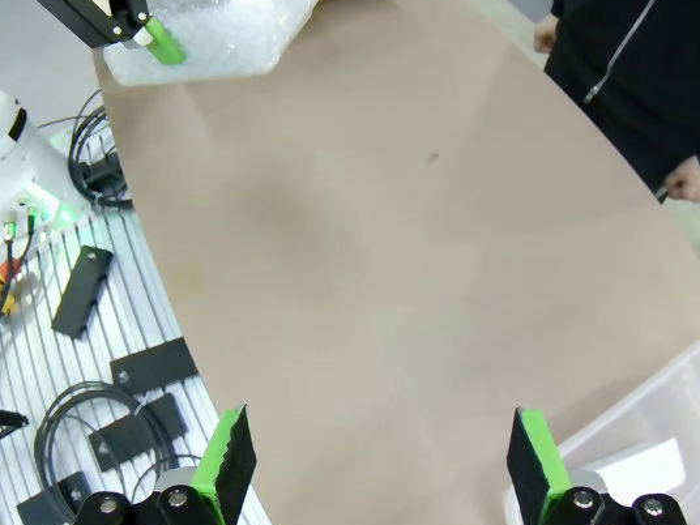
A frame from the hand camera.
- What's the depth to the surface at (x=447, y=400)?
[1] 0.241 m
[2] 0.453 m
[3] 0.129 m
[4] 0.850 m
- 2
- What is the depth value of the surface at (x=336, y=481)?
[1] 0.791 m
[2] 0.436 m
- 2
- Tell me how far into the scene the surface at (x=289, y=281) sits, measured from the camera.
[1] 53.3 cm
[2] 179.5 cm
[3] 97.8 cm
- 1
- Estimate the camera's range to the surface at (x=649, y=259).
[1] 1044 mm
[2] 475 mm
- 2
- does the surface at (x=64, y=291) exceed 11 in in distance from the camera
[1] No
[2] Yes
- 2
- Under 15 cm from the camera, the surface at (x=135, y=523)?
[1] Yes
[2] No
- 1
